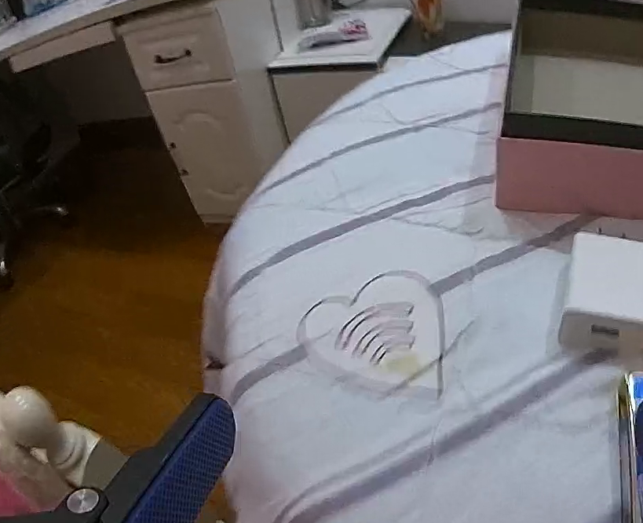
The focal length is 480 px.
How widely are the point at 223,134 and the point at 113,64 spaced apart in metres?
1.111

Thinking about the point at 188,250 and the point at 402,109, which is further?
the point at 188,250

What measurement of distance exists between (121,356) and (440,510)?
1.293m

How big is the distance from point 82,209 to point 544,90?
205.5cm

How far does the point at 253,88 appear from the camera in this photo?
1126 millimetres

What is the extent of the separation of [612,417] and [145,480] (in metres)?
0.160

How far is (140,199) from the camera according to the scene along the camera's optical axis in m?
1.819

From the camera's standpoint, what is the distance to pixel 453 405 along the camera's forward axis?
0.179 metres

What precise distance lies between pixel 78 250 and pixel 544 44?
5.904 feet

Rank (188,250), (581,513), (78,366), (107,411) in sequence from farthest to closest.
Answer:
(188,250) → (78,366) → (107,411) → (581,513)

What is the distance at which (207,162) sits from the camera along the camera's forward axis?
4.249 feet

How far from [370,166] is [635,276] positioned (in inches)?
6.87

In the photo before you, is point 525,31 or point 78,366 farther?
point 78,366

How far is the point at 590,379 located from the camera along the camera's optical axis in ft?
0.542

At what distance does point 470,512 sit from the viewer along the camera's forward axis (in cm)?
14.9

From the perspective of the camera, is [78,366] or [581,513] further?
[78,366]

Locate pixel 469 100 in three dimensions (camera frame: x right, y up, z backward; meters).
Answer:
(0.104, 0.118, -0.327)

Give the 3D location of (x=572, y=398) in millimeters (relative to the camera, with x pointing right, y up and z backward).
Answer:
(95, -54, -163)

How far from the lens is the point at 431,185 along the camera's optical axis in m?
0.271

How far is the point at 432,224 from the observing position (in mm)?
250

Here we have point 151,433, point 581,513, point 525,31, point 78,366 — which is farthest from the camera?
point 78,366

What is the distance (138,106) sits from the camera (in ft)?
6.631

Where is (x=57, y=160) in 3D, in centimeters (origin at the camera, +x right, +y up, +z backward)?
(-101.6, 36.2, -160.9)
